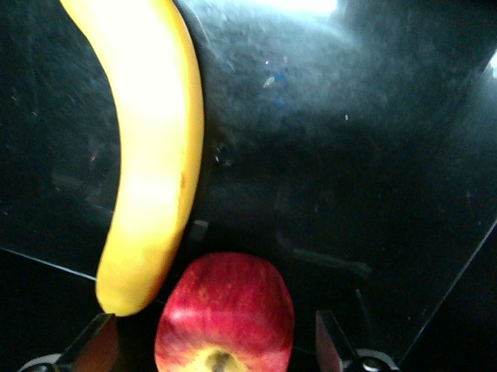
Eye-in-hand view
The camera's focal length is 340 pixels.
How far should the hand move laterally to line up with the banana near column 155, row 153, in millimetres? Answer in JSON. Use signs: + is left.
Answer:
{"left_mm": 25}
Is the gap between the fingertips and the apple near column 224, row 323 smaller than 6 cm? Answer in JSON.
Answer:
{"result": true}
